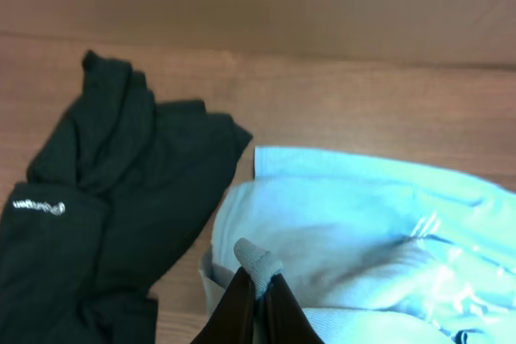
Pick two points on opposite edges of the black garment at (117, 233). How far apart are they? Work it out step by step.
True size ≈ 23.5 cm
Endpoints: (17, 185), (175, 261)
Size in the image = √((175 - 17)² + (261 - 185)²) = 175 px
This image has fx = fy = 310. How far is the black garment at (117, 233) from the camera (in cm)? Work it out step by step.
Depth = focal length × true size / size in the image = 310 × 23.5 / 175 = 41.6 cm
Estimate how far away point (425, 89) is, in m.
0.45
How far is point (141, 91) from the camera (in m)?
0.44
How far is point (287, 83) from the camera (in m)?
0.46
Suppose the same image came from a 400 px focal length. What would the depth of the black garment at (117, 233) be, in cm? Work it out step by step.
Depth = focal length × true size / size in the image = 400 × 23.5 / 175 = 53.7 cm
